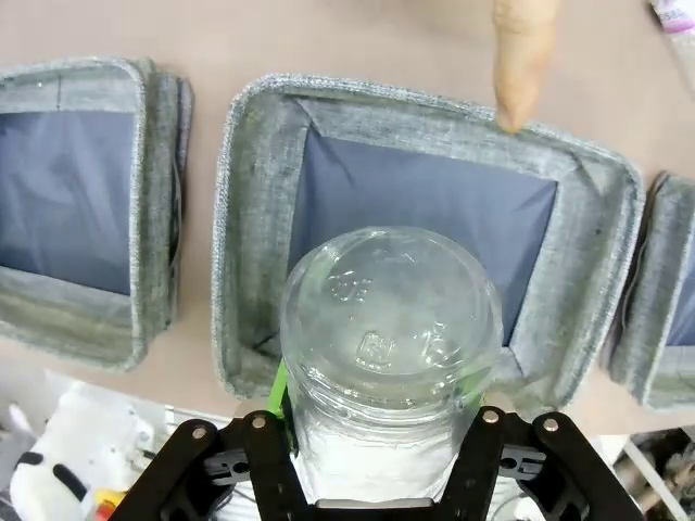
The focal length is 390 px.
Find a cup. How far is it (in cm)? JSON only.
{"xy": [390, 326], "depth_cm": 10.6}
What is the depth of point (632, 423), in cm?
39.2
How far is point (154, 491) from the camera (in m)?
0.08
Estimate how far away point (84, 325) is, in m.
0.30
